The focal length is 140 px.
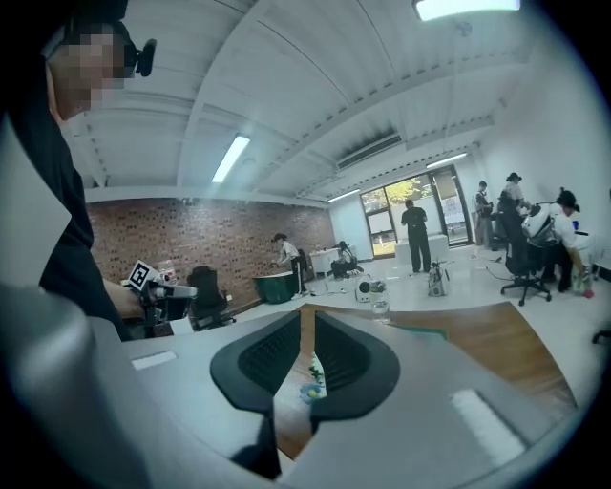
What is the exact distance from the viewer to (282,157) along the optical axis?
2.575 meters

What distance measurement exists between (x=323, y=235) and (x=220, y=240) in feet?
11.882

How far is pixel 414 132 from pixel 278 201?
3.820 metres

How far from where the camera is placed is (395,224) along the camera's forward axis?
467.1 cm

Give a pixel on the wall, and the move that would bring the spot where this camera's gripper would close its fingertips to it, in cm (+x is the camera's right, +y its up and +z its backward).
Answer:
(190, 238), offset (-216.7, 12.1, -214.1)

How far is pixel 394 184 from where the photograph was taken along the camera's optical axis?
447.7cm

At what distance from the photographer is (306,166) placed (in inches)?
126.20

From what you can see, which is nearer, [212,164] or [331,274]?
[212,164]

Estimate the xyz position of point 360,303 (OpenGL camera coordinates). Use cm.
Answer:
(85.3, -99.5, -216.3)

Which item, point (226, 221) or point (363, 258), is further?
point (363, 258)

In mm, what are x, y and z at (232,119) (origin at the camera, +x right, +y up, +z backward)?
(-1007, 1634, -1457)

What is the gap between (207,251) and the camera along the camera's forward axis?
2.459m

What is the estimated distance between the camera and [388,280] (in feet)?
9.264

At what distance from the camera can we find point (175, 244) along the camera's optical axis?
2028mm

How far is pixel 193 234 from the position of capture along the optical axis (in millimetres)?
2298

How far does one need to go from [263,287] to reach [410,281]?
116.76 inches

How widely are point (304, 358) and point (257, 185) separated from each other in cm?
350.4

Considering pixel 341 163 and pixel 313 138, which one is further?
pixel 341 163
